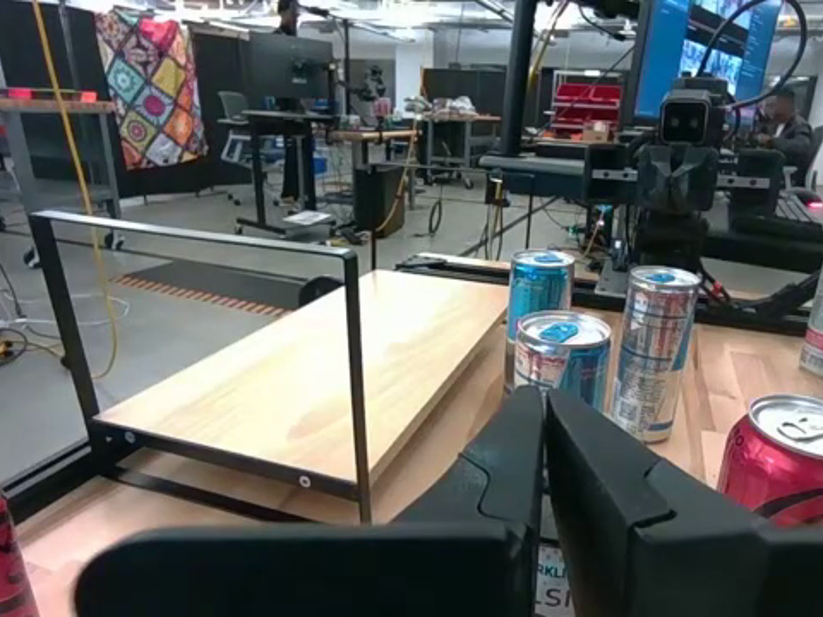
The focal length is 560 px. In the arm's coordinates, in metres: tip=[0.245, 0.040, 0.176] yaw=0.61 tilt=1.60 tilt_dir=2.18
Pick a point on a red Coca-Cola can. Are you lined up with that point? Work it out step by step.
Red Coca-Cola can: pixel (803, 468)
Going straight down, the gripper lands: below the image
Error right in the image ≈ 0.124 m
Error up in the image ≈ 0.099 m
Image right, in the arm's axes = (cos(yaw), sin(yaw)) = (cos(0.61), sin(0.61)) = (0.820, 0.573)
Image up, in the arm's axes = (-sin(yaw), cos(yaw)) = (-0.573, 0.820)
Move = error right × image right + error up × image up = 0.124 × (0.820, 0.573) + 0.099 × (-0.573, 0.820) = (0.045, 0.152) m
New position = tip + move = (0.245, 0.040) + (0.045, 0.152) = (0.290, 0.192) m
Length of the move = √(0.045² + 0.152²) = 0.159 m
Lined up (within 0.02 m)? 0.159 ≥ 0.02, so no
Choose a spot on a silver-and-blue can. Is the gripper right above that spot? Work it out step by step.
Silver-and-blue can: pixel (544, 268)
Going straight down, the gripper lands: below the image
Error right in the image ≈ 0.033 m
Error up in the image ≈ 0.331 m
Image right, in the arm's axes = (cos(yaw), sin(yaw)) = (cos(0.61), sin(0.61)) = (0.820, 0.573)
Image up, in the arm's axes = (-sin(yaw), cos(yaw)) = (-0.573, 0.820)
Move = error right × image right + error up × image up = 0.033 × (0.820, 0.573) + 0.331 × (-0.573, 0.820) = (-0.163, 0.290) m
New position = tip + move = (0.245, 0.040) + (-0.163, 0.290) = (0.082, 0.330) m
Length of the move = √((-0.163)² + 0.290²) = 0.333 m
Lined up (within 0.02 m)? 0.333 ≥ 0.02, so no
